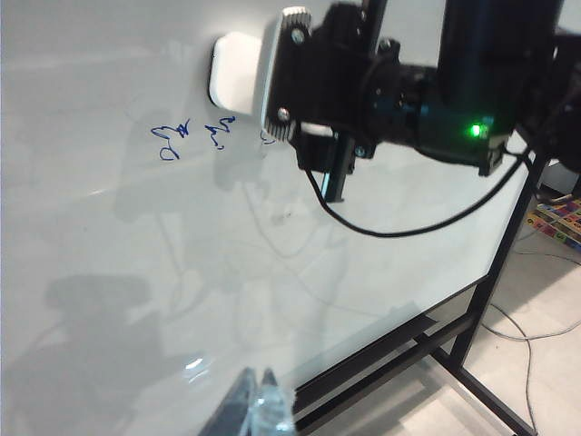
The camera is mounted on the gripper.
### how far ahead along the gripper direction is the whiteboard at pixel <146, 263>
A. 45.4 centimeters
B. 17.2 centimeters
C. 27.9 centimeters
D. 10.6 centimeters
C

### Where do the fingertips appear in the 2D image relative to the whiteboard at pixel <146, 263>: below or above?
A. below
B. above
A

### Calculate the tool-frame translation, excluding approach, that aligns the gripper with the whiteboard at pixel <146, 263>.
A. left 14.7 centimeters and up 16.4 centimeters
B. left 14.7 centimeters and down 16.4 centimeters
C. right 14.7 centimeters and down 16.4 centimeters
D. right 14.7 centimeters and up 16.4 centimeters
B

